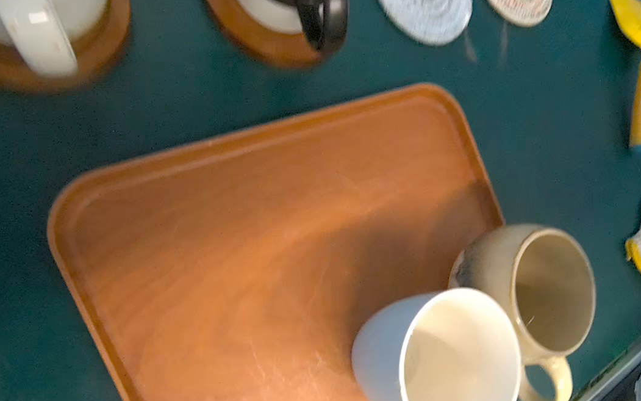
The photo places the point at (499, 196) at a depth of 364 mm.
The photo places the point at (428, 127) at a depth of 354 mm.
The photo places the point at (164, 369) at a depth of 261 mm.
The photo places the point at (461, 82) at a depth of 378 mm.
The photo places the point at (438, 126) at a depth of 357 mm.
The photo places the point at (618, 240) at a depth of 402 mm.
